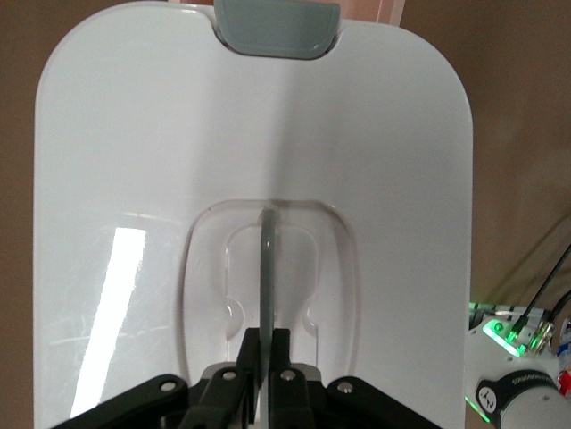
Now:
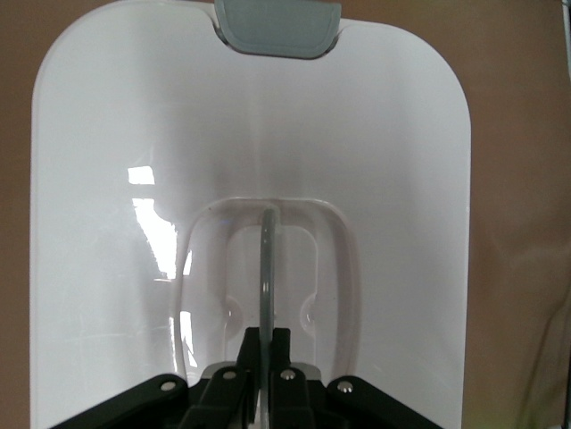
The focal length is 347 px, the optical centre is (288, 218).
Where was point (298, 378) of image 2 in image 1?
on the gripper
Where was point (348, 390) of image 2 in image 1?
on the gripper
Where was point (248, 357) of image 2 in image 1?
on the gripper
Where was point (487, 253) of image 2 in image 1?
[527, 139]
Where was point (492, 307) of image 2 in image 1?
[509, 193]
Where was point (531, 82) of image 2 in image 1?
out of view
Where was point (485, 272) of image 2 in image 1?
[517, 157]
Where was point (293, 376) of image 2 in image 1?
on the gripper
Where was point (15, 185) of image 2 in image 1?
out of view
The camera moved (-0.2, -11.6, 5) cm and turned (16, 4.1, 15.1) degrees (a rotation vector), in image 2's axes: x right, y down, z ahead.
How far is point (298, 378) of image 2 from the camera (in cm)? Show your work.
Match in image 1: it moves with the camera, so can't triangulate
Depth ~ 11.5 cm
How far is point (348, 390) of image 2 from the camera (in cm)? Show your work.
Match in image 1: it moves with the camera, so can't triangulate
Depth ~ 10.7 cm
